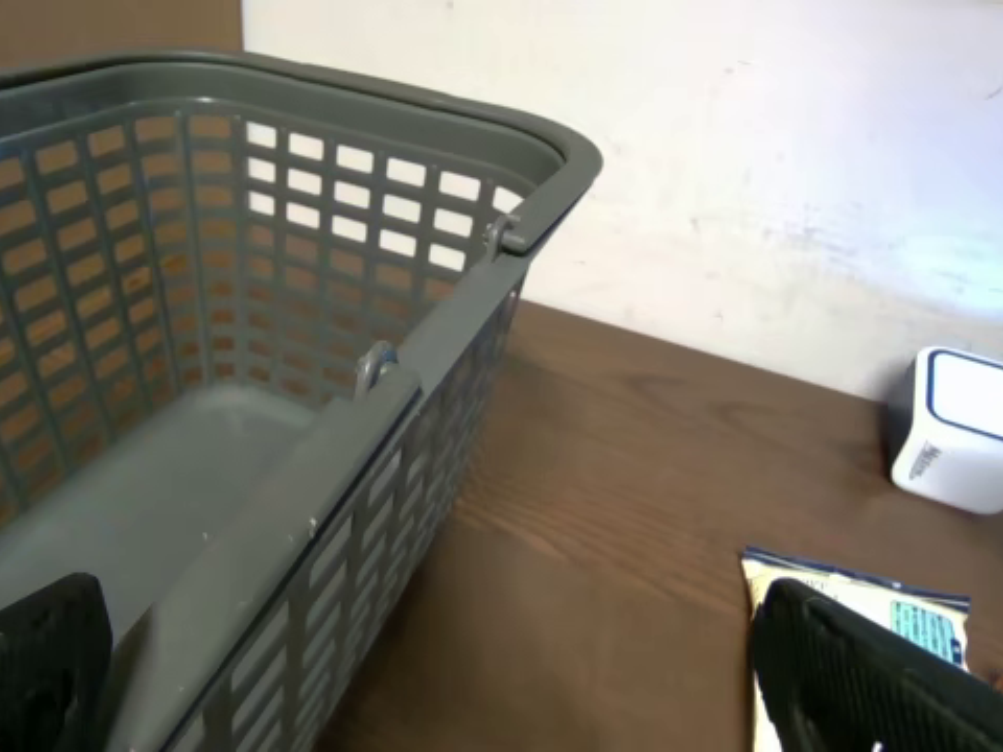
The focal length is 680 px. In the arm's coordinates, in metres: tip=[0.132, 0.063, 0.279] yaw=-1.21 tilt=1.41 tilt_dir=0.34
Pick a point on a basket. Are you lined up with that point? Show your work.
Basket: at (101, 260)
Going straight down, the gripper lands: below the picture
Error right in the picture ≈ -0.195 m
Error up in the picture ≈ 0.345 m
Picture right, in the arm's axes = (cos(yaw), sin(yaw)) = (cos(-1.21), sin(-1.21)) = (0.353, -0.936)
Picture up, in the arm's axes = (-sin(yaw), cos(yaw)) = (0.936, 0.353)
Move = error right × picture right + error up × picture up = -0.195 × (0.353, -0.936) + 0.345 × (0.936, 0.353) = (0.254, 0.304) m
Target = tip + move = (0.132, 0.063) + (0.254, 0.304) = (0.386, 0.367) m
Length of the move = √(0.254² + 0.304²) = 0.396 m
Lined up (within 0.02 m)? 0.396 ≥ 0.02, so no
